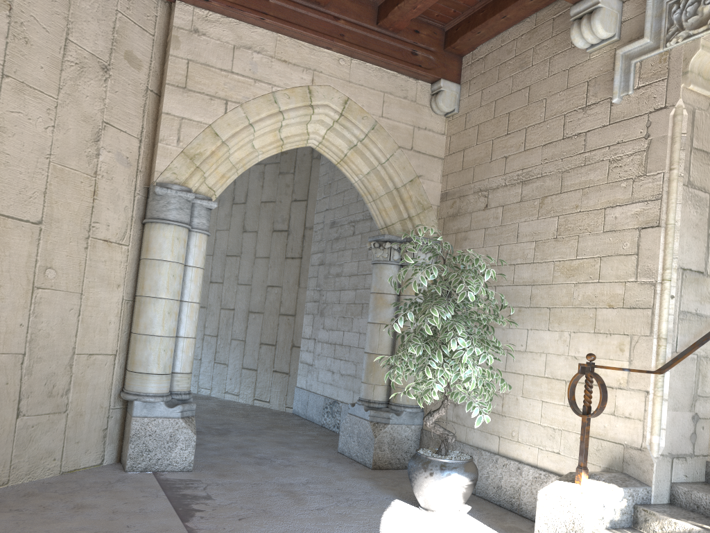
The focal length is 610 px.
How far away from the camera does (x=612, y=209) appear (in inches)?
129

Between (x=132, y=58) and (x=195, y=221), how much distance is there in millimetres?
1045

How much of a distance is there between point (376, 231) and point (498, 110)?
1.76m

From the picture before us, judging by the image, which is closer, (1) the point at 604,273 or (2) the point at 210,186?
(1) the point at 604,273

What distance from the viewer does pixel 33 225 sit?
3189 mm

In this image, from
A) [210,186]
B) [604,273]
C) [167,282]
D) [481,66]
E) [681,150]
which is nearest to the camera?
[681,150]

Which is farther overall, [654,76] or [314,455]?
[314,455]

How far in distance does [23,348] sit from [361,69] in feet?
9.54

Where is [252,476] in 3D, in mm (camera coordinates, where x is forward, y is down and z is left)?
(3878, 1143, 646)

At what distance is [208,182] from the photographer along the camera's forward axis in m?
4.12

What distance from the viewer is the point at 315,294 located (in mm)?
6740

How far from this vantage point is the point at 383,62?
4466mm

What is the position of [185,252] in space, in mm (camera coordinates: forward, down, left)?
(3915, -269, 1080)

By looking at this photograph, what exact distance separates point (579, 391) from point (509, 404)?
1.86ft

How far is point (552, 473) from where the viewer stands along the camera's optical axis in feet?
11.2

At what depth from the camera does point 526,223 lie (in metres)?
3.87

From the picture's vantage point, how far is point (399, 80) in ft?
15.2

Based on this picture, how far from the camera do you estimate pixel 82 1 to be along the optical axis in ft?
11.1

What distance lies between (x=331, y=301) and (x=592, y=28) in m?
3.72

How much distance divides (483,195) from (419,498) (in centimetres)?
209

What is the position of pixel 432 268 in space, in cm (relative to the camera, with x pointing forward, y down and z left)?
(335, -14, -42)

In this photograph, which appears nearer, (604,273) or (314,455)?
(604,273)

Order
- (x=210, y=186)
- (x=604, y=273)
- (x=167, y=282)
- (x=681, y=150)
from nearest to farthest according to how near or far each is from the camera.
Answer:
1. (x=681, y=150)
2. (x=604, y=273)
3. (x=167, y=282)
4. (x=210, y=186)
